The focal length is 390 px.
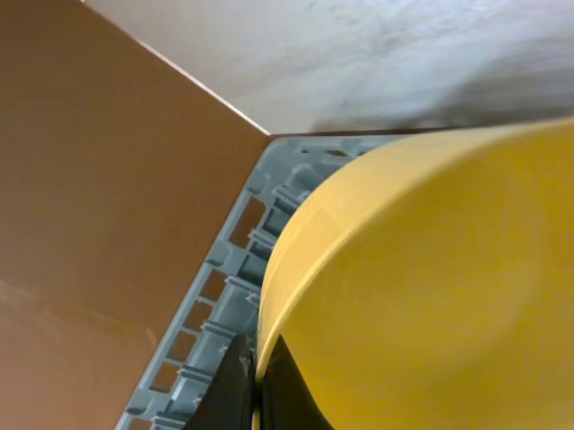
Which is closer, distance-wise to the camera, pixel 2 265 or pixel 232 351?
pixel 232 351

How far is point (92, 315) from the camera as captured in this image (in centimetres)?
60.1

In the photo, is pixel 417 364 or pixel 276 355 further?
pixel 417 364

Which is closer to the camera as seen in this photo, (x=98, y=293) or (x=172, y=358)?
(x=172, y=358)

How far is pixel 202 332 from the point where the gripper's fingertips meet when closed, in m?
0.374

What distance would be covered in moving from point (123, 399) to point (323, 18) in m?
0.653

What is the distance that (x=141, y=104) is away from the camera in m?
0.603

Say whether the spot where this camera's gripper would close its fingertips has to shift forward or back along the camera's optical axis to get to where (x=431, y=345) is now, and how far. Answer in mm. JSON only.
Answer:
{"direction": "forward", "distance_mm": 71}

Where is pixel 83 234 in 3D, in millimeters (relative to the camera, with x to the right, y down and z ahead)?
(-315, 31, 580)

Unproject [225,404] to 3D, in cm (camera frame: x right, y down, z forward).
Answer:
(-1.0, 3.0, 6.1)

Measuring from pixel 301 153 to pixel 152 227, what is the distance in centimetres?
32.4

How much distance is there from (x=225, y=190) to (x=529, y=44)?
51.6cm

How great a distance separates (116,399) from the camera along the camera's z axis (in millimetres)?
637

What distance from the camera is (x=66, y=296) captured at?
1.896 feet

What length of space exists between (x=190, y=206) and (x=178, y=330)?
279mm

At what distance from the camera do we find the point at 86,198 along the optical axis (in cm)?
57.7

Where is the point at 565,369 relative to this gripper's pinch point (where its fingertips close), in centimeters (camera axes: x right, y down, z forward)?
(11.5, 2.7, 6.2)

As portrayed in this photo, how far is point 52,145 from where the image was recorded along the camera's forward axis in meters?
0.543

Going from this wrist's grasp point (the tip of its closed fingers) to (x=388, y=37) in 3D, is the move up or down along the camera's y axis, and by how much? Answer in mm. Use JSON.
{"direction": "up", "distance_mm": 178}

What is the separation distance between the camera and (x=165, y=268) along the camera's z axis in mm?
654

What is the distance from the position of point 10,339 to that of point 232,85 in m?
0.503

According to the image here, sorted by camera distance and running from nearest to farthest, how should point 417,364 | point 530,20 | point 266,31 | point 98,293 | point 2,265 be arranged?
point 417,364 → point 530,20 → point 266,31 → point 2,265 → point 98,293

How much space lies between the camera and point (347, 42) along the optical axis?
0.352 metres

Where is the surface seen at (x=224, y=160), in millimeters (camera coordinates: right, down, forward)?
(-113, -97, 689)

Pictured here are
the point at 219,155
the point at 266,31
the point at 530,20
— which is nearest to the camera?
the point at 530,20

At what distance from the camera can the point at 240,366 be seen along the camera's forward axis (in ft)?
0.242

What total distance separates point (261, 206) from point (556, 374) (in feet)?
1.127
